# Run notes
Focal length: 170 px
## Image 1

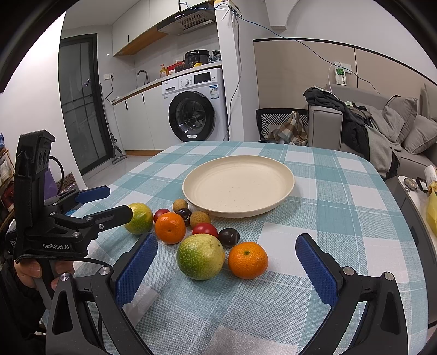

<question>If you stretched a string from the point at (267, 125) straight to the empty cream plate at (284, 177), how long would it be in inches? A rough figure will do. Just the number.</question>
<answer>61</answer>
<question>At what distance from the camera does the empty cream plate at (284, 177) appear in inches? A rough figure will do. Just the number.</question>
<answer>12</answer>
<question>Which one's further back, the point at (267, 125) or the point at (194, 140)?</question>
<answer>point at (267, 125)</answer>
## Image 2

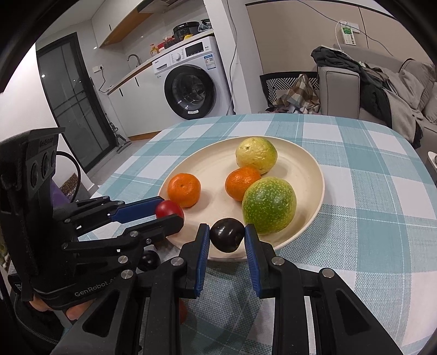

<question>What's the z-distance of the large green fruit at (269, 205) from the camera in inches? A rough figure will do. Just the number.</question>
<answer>5</answer>
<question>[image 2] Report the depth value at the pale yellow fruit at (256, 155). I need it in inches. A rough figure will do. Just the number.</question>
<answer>7</answer>
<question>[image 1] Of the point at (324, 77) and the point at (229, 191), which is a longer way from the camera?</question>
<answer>point at (324, 77)</answer>
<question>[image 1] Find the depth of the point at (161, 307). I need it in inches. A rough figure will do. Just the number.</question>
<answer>5</answer>
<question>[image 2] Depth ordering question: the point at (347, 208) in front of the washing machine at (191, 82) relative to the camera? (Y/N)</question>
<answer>Y</answer>
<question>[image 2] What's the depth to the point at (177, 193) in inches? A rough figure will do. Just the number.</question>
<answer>7</answer>
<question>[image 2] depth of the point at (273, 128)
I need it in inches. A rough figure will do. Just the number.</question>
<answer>13</answer>
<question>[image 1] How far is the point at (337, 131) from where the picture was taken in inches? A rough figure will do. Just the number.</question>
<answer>32</answer>
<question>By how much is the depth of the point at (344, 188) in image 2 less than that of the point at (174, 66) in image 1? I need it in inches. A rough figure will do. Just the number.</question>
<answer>56</answer>
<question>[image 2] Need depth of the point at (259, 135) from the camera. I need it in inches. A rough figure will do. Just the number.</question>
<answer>12</answer>
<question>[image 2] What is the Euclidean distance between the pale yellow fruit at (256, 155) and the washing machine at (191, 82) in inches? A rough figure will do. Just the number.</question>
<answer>58</answer>
